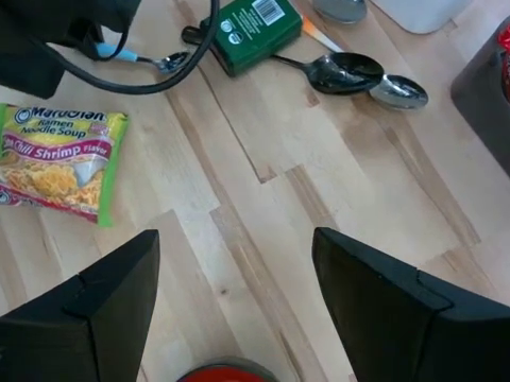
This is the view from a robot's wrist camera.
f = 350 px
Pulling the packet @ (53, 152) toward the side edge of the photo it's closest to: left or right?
Left
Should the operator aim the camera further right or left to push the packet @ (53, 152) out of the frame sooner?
Right
